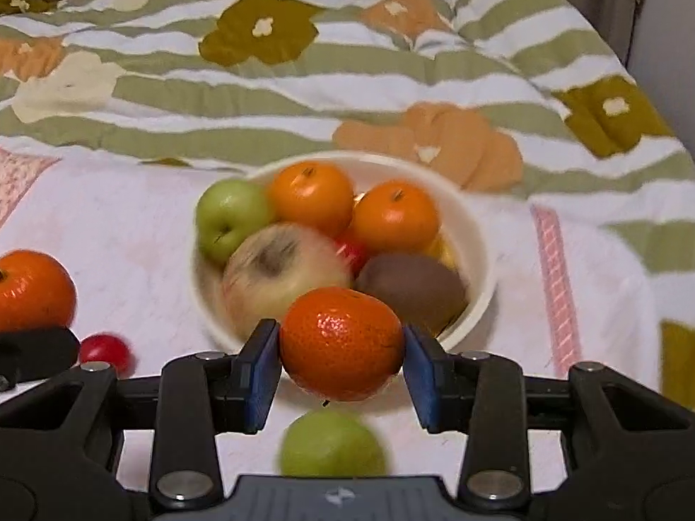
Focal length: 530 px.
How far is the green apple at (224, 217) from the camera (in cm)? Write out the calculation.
Real size ≈ 5.4 cm
Edges: (197, 242), (260, 186)
Size in the image = √((260 - 197)² + (242 - 186)²) = 84 px
Distance = focal length · real size / size in the image = 530 · 5.4 / 84 = 34.1 cm
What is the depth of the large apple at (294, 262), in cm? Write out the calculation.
Real size ≈ 6.9 cm
Edges: (223, 299), (334, 243)
Size in the image = √((334 - 223)² + (299 - 243)²) = 124 px
Distance = focal length · real size / size in the image = 530 · 6.9 / 124 = 29.5 cm
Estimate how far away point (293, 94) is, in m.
0.889
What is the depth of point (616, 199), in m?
0.645
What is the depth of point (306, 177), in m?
0.355
